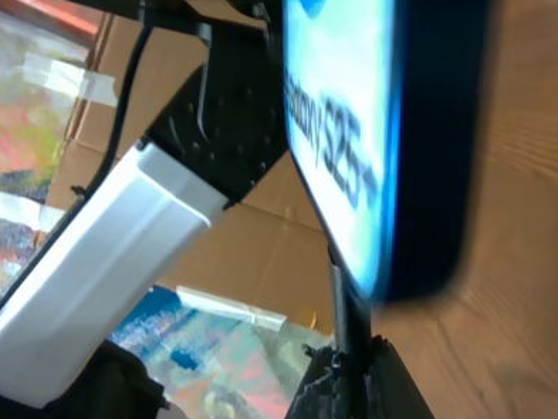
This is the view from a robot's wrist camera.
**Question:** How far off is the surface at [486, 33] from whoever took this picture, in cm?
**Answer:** approximately 3.3 centimeters

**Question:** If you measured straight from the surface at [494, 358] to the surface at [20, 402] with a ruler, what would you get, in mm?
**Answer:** approximately 441 millimeters

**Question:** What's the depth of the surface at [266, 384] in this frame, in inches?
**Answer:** approximately 39.7 inches

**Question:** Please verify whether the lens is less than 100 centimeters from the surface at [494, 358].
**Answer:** yes

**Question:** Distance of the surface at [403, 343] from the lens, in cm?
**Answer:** approximately 68.3 centimeters

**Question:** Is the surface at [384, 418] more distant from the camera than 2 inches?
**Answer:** yes

